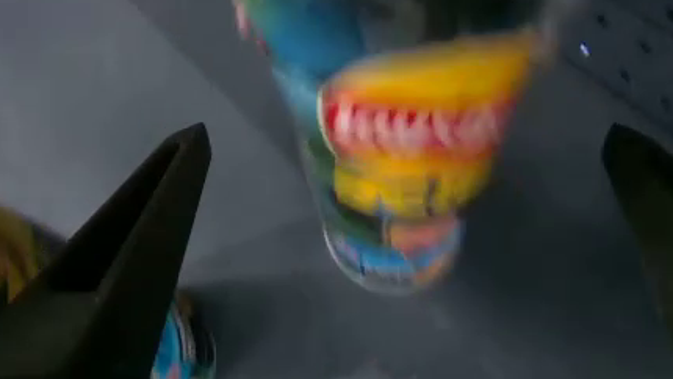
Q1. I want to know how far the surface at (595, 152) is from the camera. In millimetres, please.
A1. roughly 261 mm

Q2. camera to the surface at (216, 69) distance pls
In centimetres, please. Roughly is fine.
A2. roughly 30 cm

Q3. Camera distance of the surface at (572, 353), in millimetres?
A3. roughly 225 mm

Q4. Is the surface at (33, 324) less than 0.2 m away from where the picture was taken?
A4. yes

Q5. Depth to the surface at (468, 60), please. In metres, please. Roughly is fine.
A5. roughly 0.07 m

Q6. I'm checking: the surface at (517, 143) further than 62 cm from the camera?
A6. no

